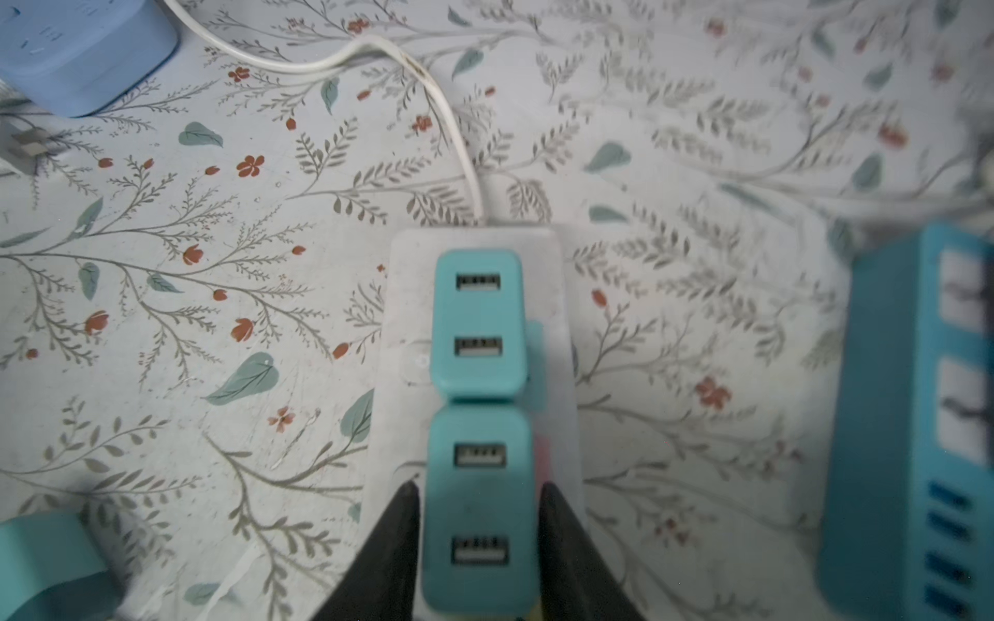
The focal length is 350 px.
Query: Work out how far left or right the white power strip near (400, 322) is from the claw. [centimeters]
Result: 3.1 cm left, more or less.
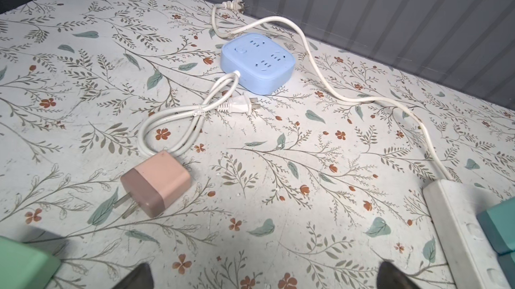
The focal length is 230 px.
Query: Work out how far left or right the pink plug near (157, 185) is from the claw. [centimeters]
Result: 9.1 cm left, more or less.
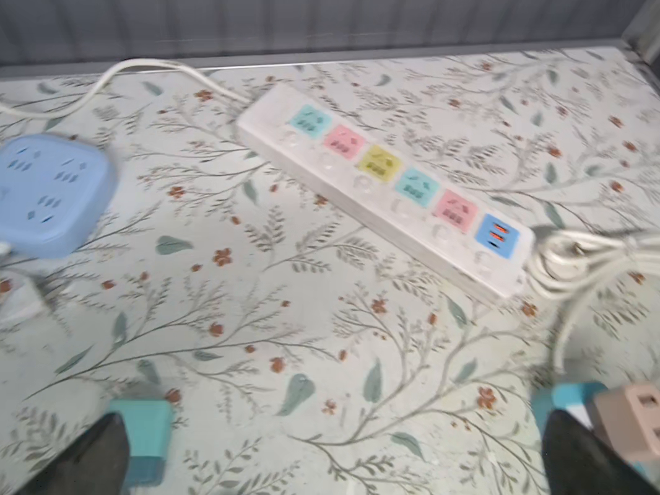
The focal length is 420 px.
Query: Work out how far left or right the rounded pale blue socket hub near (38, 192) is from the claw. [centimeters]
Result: 24.4 cm left, more or less.
